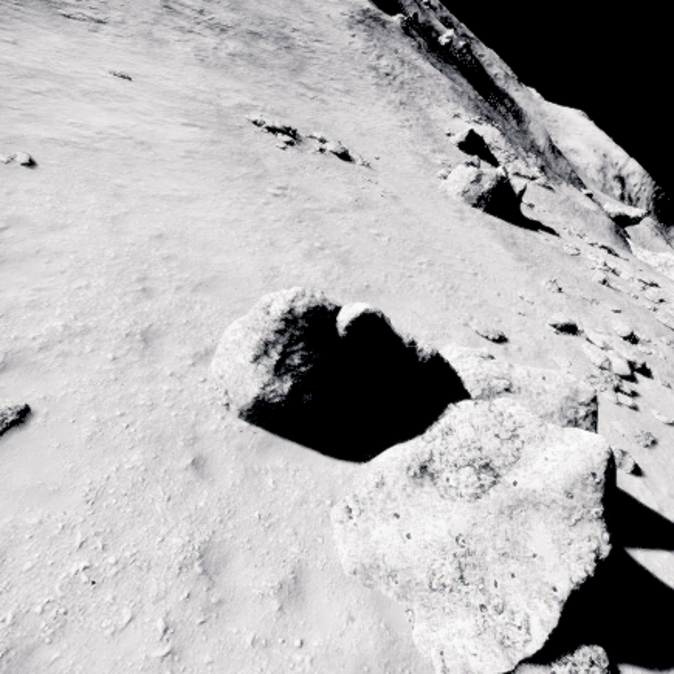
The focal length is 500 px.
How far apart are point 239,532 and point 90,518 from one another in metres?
1.86

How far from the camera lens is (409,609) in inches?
275

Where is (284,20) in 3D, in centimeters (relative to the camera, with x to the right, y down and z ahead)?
(-577, -3483, 5046)

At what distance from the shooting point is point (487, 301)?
1654cm

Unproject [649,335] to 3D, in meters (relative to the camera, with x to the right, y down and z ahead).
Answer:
(12.19, -0.20, 19.67)

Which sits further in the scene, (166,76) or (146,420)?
(166,76)

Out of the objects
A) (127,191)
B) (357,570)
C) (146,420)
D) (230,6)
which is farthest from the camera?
(230,6)

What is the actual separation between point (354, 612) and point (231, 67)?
111 feet

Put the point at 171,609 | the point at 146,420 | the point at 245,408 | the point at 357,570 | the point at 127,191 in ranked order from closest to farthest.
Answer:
the point at 171,609
the point at 357,570
the point at 146,420
the point at 245,408
the point at 127,191

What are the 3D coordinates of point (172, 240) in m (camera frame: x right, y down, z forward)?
(-4.05, -2.42, 11.96)

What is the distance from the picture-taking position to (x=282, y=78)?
36.4 meters

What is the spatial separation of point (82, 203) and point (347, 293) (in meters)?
6.95

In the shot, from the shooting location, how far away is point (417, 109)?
2081 inches

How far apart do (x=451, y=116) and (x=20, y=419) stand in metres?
58.7

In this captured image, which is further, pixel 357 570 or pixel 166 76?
pixel 166 76

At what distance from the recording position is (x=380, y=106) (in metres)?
46.7

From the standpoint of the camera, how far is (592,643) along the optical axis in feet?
23.9

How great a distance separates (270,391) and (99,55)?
72.2 ft

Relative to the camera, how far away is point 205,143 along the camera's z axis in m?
18.6

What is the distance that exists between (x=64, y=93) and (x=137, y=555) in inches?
660

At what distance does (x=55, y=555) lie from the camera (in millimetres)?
5889

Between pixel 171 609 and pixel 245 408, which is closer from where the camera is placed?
pixel 171 609

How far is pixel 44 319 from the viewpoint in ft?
27.6
